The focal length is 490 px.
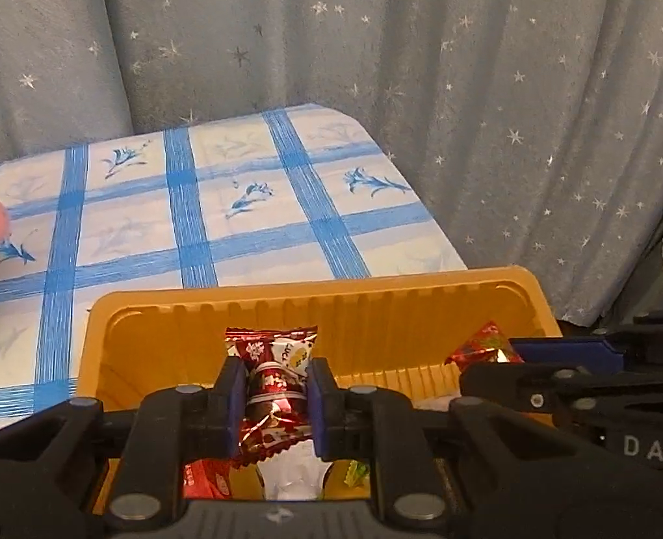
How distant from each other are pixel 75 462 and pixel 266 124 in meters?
0.507

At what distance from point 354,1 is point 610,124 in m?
0.686

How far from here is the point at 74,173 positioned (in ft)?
1.507

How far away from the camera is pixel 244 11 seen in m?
0.521

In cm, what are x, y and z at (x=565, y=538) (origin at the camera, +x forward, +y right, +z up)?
(5.2, 3.2, -3.6)

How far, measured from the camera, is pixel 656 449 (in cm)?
10.2

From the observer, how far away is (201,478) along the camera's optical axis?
0.764ft

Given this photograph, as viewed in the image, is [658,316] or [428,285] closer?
[658,316]

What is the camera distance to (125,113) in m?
0.511

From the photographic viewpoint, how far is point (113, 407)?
0.778 feet

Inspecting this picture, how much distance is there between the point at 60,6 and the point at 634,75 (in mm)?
1009

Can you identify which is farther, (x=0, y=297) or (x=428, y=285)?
(x=0, y=297)

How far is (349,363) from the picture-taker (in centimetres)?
31.0

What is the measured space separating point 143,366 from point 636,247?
1238 millimetres

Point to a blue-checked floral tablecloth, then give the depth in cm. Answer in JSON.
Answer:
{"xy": [187, 201], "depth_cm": 43.5}

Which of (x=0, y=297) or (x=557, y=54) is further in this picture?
(x=557, y=54)

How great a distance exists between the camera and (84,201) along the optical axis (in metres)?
0.429

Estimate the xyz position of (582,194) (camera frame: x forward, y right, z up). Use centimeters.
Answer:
(102.9, 59.6, 17.0)

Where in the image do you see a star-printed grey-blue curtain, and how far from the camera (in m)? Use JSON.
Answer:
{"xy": [356, 0], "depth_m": 0.528}
